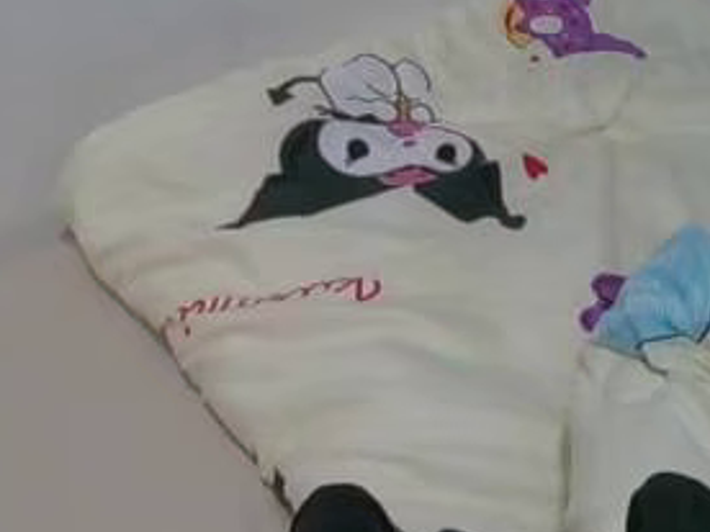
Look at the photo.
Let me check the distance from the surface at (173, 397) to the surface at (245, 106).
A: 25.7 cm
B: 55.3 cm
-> A
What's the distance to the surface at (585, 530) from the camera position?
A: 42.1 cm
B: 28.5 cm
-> A
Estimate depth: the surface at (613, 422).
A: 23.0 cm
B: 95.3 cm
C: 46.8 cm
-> C
